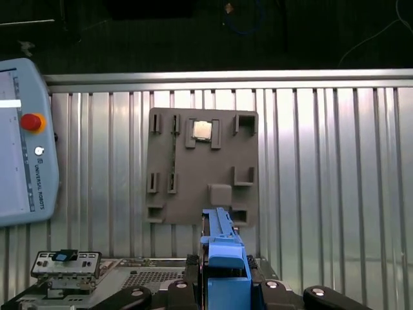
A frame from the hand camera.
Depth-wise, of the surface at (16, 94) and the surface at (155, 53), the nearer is the surface at (16, 94).
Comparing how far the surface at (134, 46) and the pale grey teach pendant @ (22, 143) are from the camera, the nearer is the pale grey teach pendant @ (22, 143).
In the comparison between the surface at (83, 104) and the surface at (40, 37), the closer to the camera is the surface at (83, 104).
